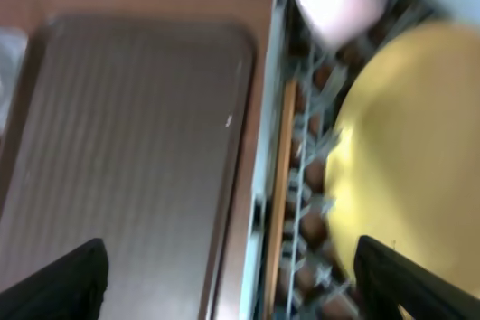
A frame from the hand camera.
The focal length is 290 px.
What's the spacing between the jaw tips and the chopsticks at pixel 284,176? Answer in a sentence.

It's 21.3 centimeters.

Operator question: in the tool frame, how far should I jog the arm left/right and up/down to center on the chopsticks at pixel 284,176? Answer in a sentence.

Go 5.9 centimeters right and 7.2 centimeters down.

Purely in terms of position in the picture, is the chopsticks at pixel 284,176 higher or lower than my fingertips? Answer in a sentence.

In the picture, the chopsticks at pixel 284,176 appears higher than the fingertips.

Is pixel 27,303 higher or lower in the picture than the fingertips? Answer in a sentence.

In the picture, pixel 27,303 appears lower than the fingertips.

